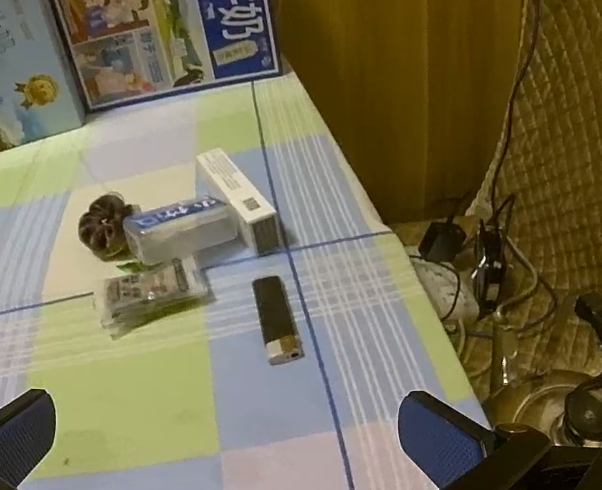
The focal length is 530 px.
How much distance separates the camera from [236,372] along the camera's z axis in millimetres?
370

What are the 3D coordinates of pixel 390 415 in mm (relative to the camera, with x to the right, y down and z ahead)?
(60, 109, 332)

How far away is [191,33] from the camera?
67.2 cm

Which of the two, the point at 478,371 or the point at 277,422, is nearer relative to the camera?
the point at 277,422

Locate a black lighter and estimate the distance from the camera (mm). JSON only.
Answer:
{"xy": [277, 320], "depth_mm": 397}

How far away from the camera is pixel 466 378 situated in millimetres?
348

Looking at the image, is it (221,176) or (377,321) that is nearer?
(377,321)

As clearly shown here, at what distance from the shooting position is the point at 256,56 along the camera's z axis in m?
0.708

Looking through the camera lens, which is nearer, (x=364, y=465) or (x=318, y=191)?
(x=364, y=465)

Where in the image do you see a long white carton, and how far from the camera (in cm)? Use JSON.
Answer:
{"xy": [238, 192], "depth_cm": 46.5}

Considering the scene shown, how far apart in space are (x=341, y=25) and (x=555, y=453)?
0.826 m

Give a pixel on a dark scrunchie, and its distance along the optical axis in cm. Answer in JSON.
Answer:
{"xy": [102, 227], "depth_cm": 46.0}

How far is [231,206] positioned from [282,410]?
0.186 metres

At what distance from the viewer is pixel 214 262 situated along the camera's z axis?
458 millimetres

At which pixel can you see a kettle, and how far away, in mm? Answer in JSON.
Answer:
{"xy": [552, 402], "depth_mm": 490}

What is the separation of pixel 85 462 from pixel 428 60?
2.722 ft

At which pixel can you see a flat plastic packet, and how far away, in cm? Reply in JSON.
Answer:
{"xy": [150, 293], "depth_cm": 40.9}

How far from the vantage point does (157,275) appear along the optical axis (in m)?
0.422

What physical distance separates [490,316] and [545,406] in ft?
1.030

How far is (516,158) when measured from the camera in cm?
89.6

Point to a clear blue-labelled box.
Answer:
[179, 230]

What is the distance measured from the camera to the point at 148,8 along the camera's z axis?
640mm

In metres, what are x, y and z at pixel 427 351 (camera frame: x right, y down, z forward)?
(0.091, 0.074, 0.369)
